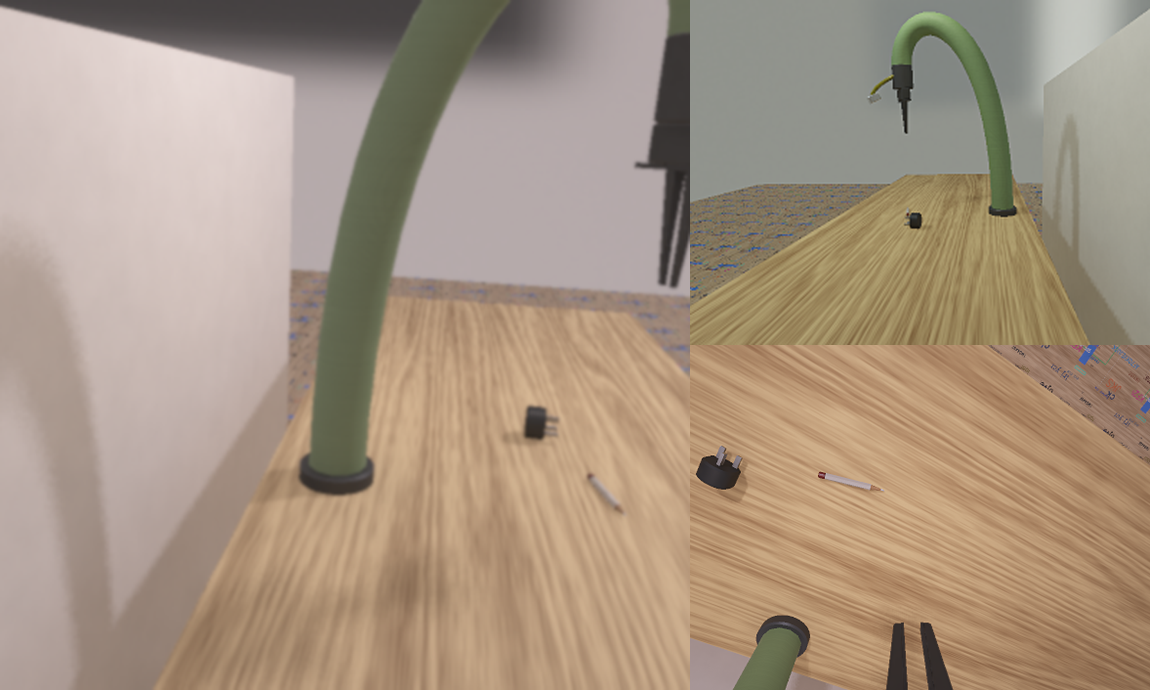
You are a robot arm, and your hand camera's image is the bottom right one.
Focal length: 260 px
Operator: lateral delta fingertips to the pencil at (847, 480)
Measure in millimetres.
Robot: left: 73 mm
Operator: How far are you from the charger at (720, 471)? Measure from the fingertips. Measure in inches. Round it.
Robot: 12 in
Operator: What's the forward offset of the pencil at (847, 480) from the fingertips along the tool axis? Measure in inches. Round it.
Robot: 10 in
